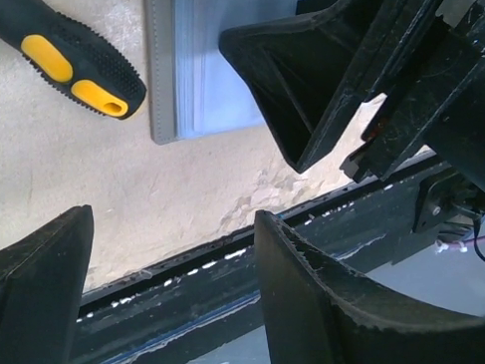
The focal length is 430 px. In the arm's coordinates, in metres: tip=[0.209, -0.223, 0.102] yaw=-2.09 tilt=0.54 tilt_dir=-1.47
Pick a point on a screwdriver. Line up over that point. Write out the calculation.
Screwdriver: pixel (78, 62)
Spot straight below the gripper: (98, 107)
Error right in the picture ≈ -0.013 m
Error up in the picture ≈ 0.036 m
Picture right, in the arm's axes = (cos(yaw), sin(yaw)) = (cos(-2.09), sin(-2.09)) = (-0.496, -0.868)
Picture up, in the arm's axes = (-sin(yaw), cos(yaw)) = (0.868, -0.496)
Move = error right × picture right + error up × picture up = -0.013 × (-0.496, -0.868) + 0.036 × (0.868, -0.496) = (0.038, -0.007) m
Goal = tip + move = (0.209, -0.223) + (0.038, -0.007) = (0.247, -0.230) m
Distance to move = √(0.038² + (-0.007)²) = 0.039 m
Already lined up (within 0.02 m)? 0.039 ≥ 0.02, so no
